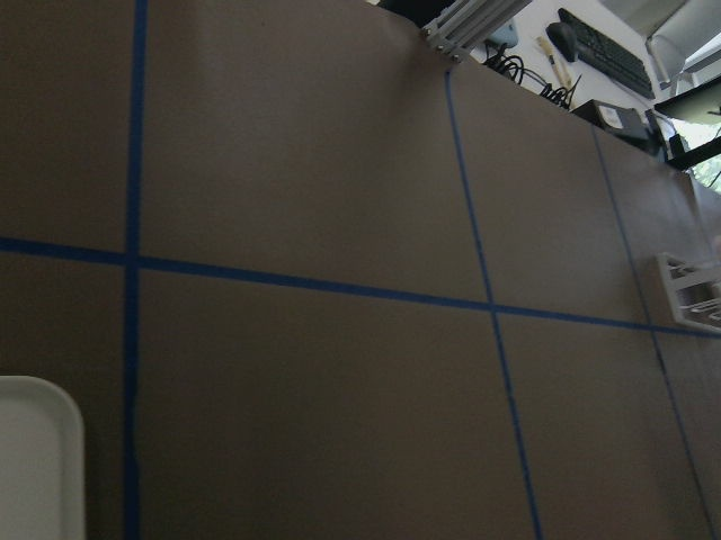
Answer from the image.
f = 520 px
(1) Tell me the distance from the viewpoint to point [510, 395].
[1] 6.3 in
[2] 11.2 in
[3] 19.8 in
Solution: [3] 19.8 in
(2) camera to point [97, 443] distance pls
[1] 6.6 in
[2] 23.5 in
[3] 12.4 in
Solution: [3] 12.4 in
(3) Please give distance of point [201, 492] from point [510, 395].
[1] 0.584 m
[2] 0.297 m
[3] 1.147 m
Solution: [2] 0.297 m
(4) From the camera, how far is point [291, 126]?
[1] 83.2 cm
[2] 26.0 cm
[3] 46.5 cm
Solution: [3] 46.5 cm
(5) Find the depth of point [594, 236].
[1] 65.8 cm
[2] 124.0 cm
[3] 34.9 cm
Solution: [1] 65.8 cm
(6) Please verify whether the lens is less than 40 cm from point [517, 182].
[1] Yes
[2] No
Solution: [2] No
